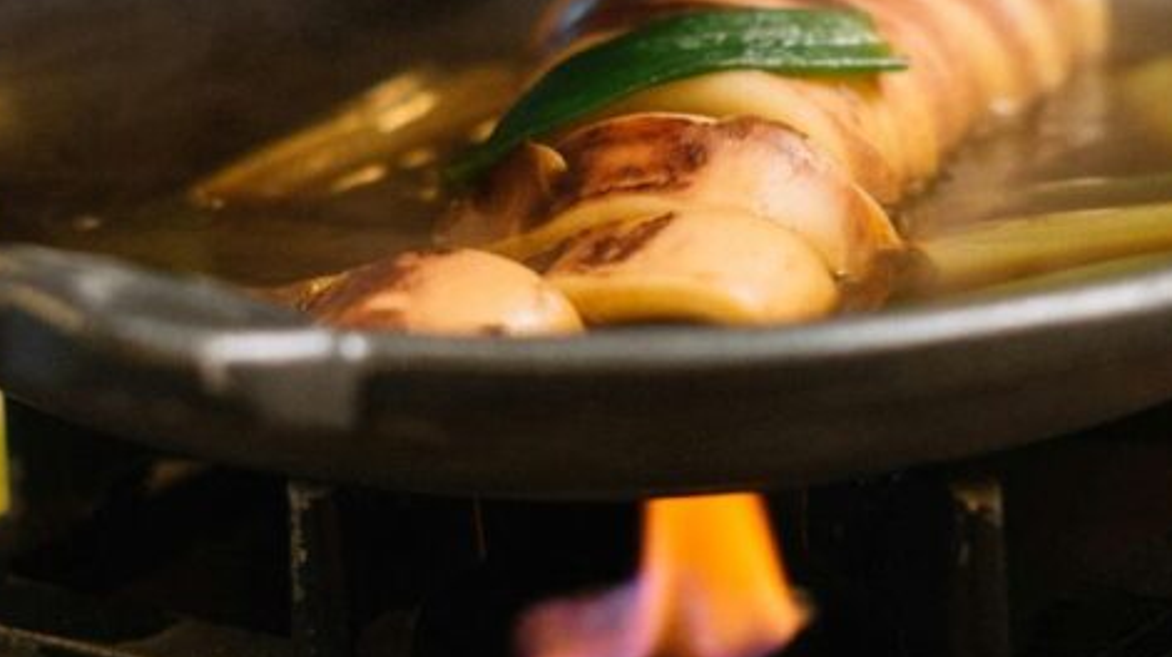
**Question:** What is the distance between the camera and the hot pot dish at pixel (640, 167) (mm)? Tell me briefly.
**Answer:** That's 415 mm.

**Question:** Guess how far the green vegetable slice at pixel (683, 58) is from the lens. I need it in mm. Tell me briefly.
**Answer:** Close to 430 mm.

